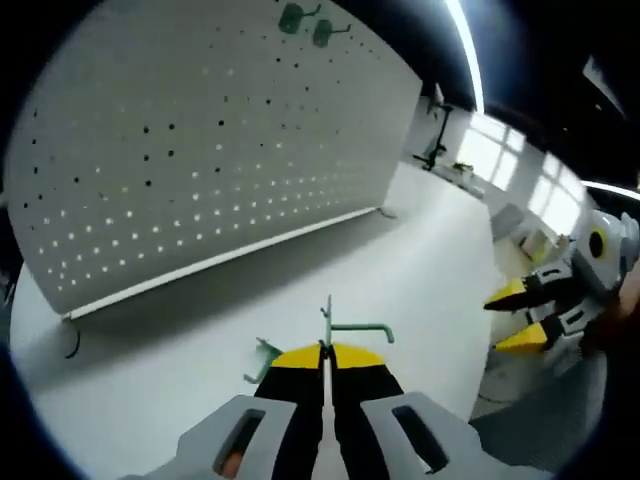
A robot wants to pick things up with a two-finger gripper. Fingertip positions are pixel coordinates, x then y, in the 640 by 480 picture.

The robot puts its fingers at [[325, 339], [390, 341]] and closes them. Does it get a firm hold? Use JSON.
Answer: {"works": true}

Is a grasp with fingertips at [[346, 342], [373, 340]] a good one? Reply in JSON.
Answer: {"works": false, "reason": "too_narrow"}

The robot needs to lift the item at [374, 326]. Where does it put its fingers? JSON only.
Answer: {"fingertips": [[313, 331], [403, 347]]}

